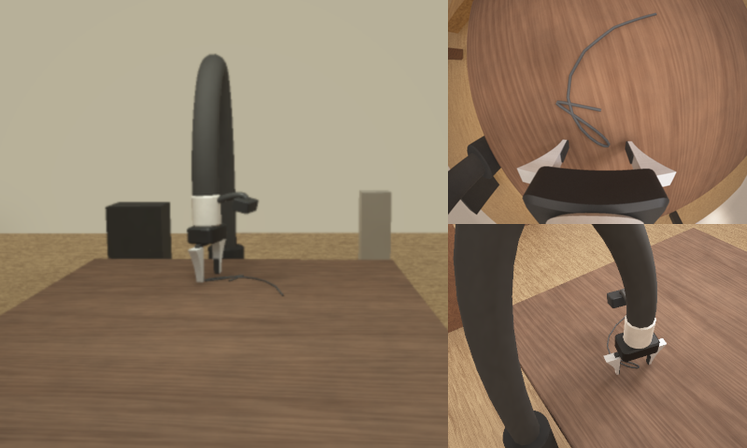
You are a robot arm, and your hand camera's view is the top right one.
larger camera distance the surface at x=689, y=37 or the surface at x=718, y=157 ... surface at x=718, y=157
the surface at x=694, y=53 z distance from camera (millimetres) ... 123
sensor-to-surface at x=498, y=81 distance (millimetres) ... 133
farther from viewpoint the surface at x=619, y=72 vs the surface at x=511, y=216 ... surface at x=511, y=216
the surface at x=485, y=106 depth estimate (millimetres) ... 142
